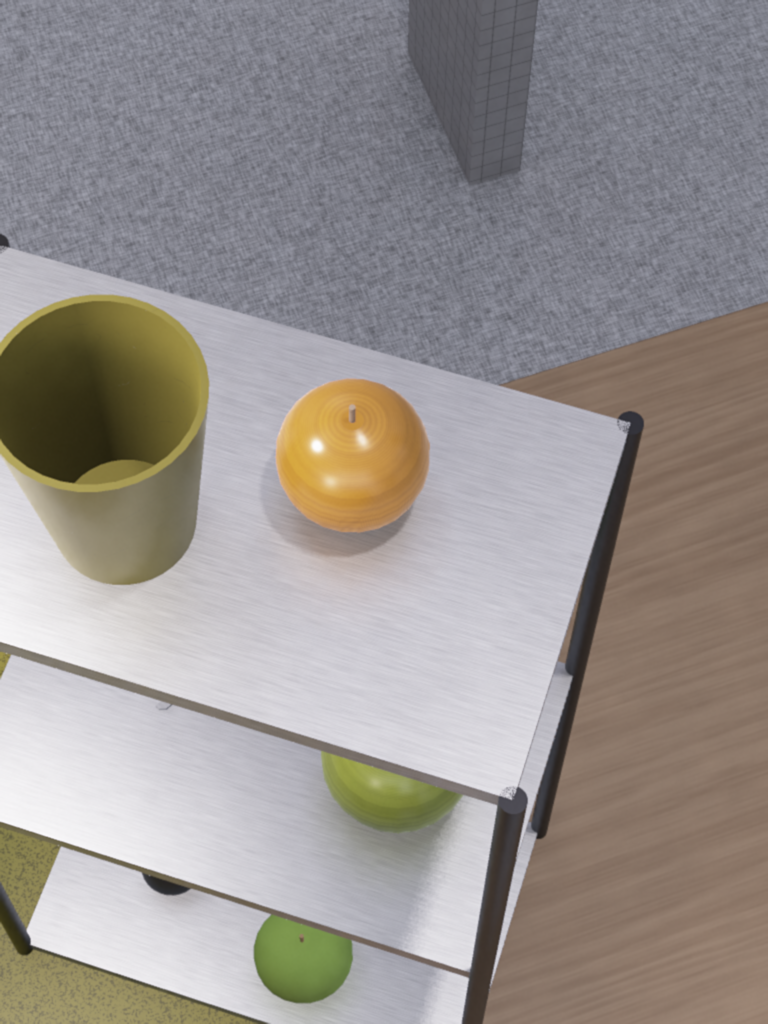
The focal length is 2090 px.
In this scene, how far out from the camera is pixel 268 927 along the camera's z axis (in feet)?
4.161

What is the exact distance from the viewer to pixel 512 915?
1329 mm

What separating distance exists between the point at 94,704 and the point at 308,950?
24.7 centimetres

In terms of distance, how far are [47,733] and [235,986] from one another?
0.286 meters

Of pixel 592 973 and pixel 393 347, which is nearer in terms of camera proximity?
pixel 592 973

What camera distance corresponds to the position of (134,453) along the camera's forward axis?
0.858 metres

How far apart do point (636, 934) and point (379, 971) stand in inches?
6.54

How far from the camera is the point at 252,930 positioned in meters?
1.316

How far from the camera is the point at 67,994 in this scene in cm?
130.8

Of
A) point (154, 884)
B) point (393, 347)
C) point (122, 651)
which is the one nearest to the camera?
point (122, 651)

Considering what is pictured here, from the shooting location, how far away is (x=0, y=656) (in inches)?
55.58

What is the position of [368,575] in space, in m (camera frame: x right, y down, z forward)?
(-0.006, 0.026, 0.844)

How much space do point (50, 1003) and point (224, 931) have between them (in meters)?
0.117

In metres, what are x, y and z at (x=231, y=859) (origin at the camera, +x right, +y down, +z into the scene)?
(-0.078, 0.177, 1.063)

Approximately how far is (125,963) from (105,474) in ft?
1.766

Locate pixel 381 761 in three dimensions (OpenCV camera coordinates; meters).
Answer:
(-0.001, 0.097, 0.811)

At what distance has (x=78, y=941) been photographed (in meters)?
1.312

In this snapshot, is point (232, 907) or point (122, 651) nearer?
point (122, 651)

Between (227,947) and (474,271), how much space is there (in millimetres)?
1483

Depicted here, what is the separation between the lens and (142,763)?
108.6 cm

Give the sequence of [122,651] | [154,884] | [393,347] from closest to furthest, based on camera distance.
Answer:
1. [122,651]
2. [154,884]
3. [393,347]

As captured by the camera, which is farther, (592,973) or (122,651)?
(592,973)

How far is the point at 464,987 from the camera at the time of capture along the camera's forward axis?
4.265 ft
